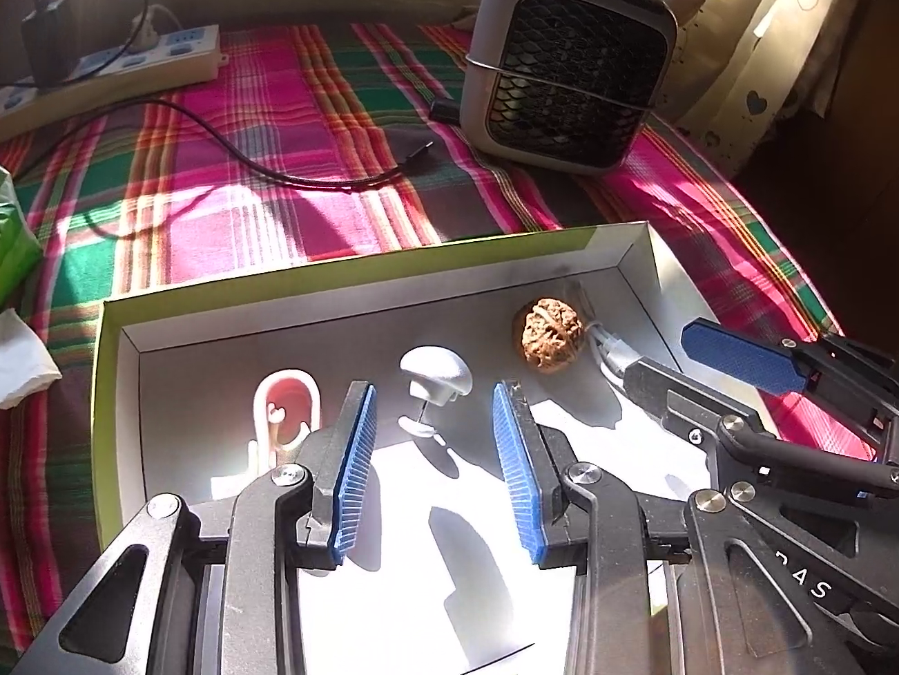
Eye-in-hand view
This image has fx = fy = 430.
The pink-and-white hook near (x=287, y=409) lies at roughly 12.4 centimeters from the camera.
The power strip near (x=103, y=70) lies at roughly 22.5 centimeters from the camera.
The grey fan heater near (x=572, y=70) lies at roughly 20.4 centimeters from the camera.
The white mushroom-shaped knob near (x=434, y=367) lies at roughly 13.7 centimeters from the camera.
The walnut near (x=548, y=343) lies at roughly 15.6 centimeters from the camera.
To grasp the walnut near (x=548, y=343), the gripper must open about 2.8 centimeters.
